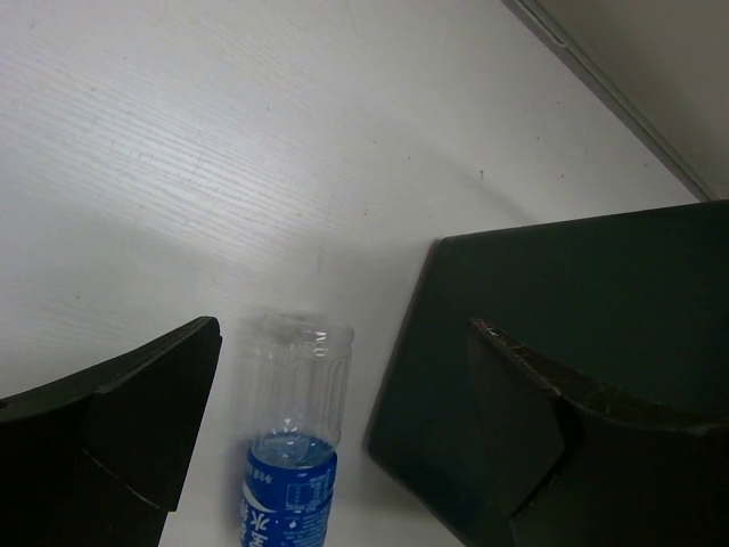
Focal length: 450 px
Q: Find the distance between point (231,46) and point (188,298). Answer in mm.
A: My estimate is 178 millimeters.
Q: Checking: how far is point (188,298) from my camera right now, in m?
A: That's 0.304 meters.
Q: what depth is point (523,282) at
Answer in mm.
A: Looks like 300 millimeters.
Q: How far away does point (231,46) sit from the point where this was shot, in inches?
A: 12.2 inches, roughly.
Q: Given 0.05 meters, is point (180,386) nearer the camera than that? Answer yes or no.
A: No
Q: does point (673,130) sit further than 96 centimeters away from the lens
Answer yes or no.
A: No
